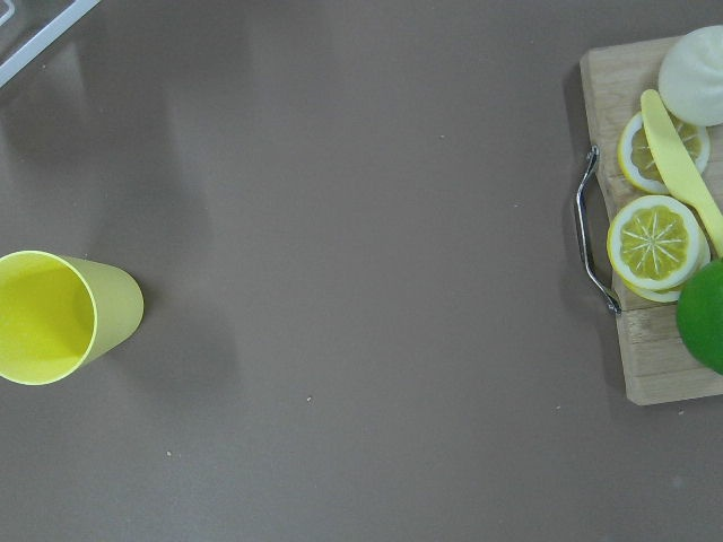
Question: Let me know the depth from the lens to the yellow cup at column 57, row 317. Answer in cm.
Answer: 35.4 cm

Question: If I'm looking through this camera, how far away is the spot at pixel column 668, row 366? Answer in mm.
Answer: 344 mm

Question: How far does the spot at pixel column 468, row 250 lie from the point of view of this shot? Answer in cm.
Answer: 36.5 cm

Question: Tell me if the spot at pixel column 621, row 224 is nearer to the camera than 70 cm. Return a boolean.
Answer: True

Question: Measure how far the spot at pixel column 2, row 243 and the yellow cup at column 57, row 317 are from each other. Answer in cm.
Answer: 7.8 cm

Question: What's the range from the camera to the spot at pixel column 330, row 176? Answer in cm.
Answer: 36.8 cm

